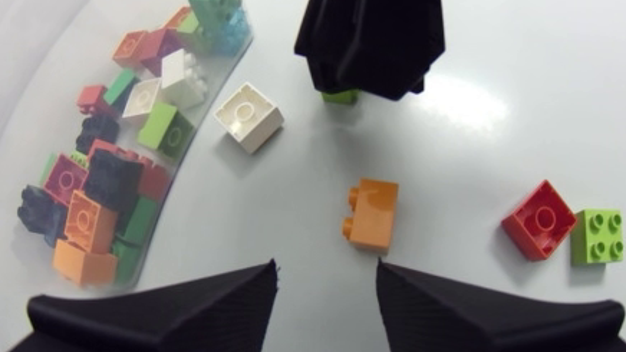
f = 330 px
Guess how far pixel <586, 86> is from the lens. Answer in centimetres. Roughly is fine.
Around 18 centimeters.

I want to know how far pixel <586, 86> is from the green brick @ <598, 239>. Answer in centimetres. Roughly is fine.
Around 12 centimeters.

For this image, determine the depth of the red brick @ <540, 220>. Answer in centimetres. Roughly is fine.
Around 15 centimeters.

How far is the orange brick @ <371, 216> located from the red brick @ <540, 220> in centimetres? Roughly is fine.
Around 10 centimeters.

